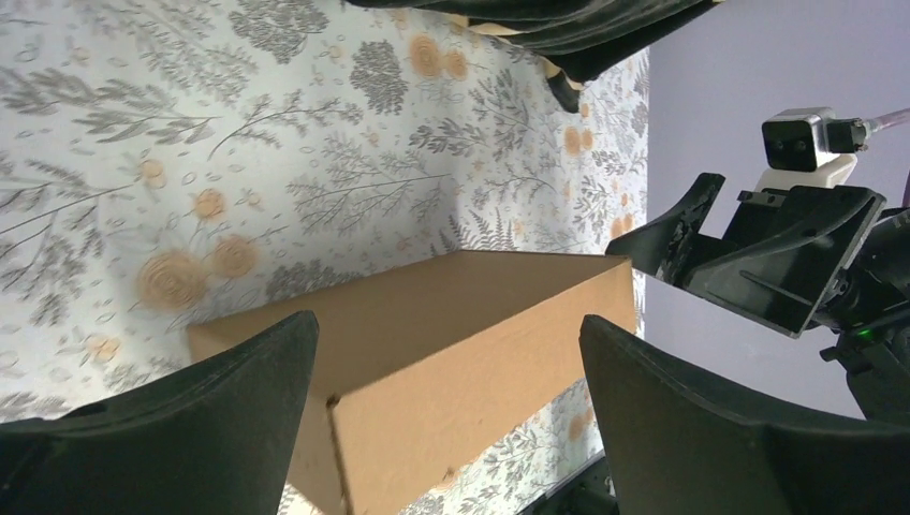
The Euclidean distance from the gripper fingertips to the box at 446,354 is seven centimetres.
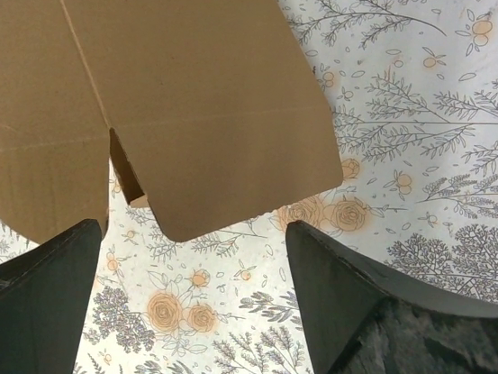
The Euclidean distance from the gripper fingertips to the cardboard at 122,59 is ten centimetres.
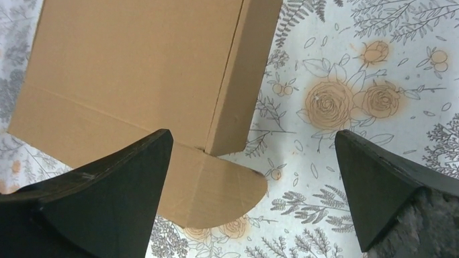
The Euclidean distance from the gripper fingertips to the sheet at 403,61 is fifteen centimetres.
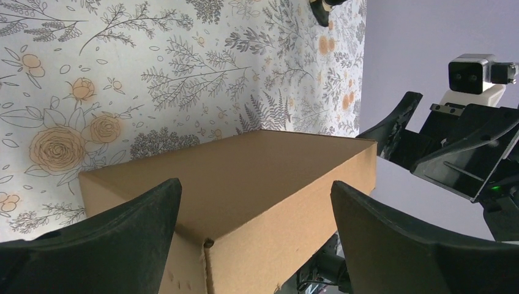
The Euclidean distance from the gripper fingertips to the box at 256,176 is six centimetres.
